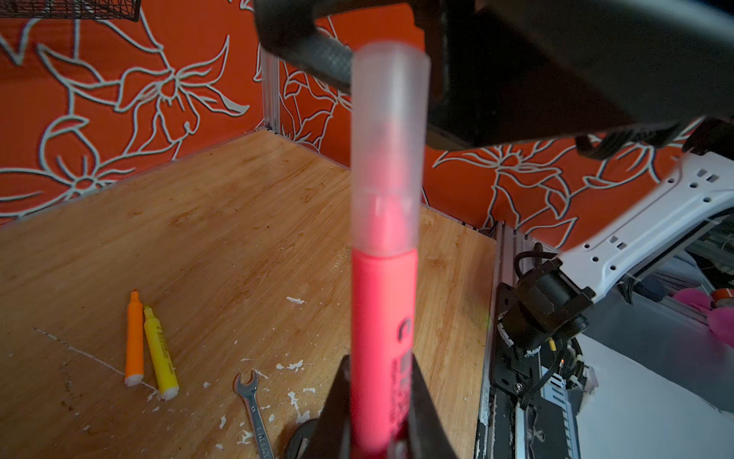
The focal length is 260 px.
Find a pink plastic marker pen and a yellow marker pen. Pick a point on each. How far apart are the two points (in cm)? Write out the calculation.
Pink plastic marker pen: at (393, 83), depth ≈ 4.7 cm
Yellow marker pen: at (154, 332), depth ≈ 31.3 cm
Offset in the image plane ≈ 30.9 cm
Depth offset = 31.3 - 4.7 = 26.6 cm
Straight-line distance = √(offset in the image plane² + depth offset²) = √(30.9² + 26.6²) = 40.8 cm
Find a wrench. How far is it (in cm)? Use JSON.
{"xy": [246, 389], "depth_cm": 30.1}
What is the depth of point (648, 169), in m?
0.510
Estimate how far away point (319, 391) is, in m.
0.318
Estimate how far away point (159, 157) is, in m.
0.566
